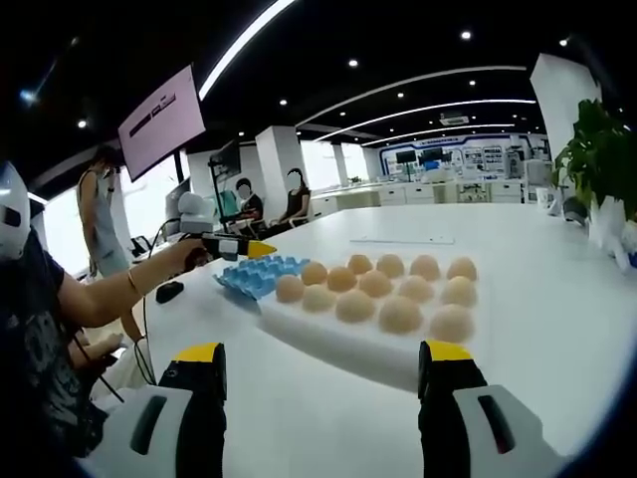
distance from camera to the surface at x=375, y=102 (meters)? ~3.9 m.
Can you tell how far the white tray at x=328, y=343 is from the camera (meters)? ~0.2 m.
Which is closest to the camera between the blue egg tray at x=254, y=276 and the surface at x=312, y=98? The blue egg tray at x=254, y=276.
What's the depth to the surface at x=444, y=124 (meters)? ~4.8 m.
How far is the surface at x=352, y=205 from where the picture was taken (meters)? ~3.5 m.
